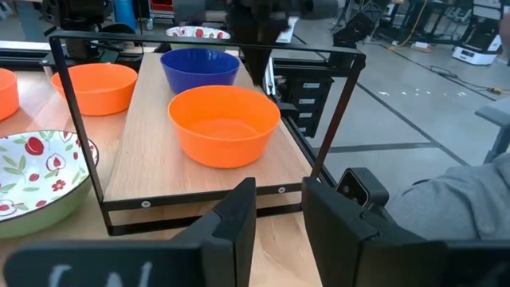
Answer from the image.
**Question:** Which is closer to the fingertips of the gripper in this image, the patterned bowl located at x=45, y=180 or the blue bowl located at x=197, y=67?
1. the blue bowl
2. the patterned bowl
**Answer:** 2

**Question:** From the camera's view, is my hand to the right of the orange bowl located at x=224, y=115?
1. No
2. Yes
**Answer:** 2

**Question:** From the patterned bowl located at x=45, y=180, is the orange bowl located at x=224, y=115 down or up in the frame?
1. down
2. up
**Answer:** 2

